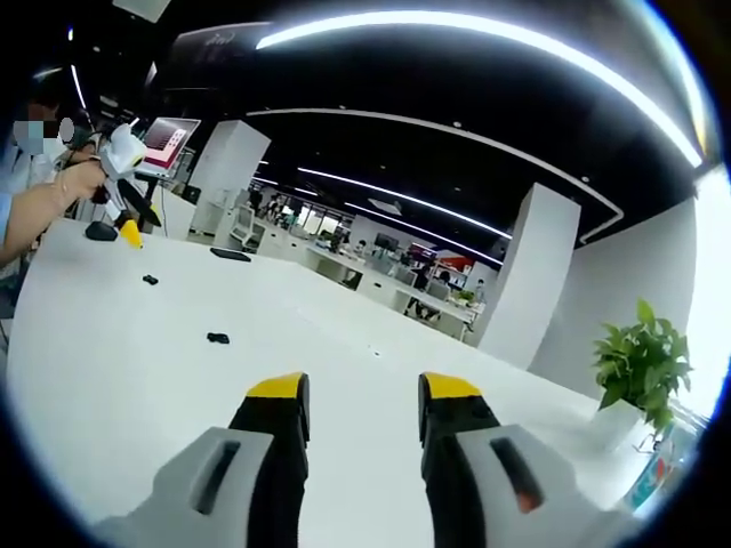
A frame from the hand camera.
Given pixel 435,285 and pixel 266,400, the farther one from the lens is pixel 435,285.
The camera sees pixel 483,313 at a depth of 8.5ft.
Pixel 438,193 is more remote from the camera than pixel 402,348 by 10.9ft.
Relative to the camera, pixel 216,152 is deeper than pixel 359,297 by 7.7ft.
The real-world distance between pixel 438,193 and pixel 435,285 is approximately 5.3ft.
The estimated distance from pixel 216,152 to pixel 402,348 is 15.2ft.
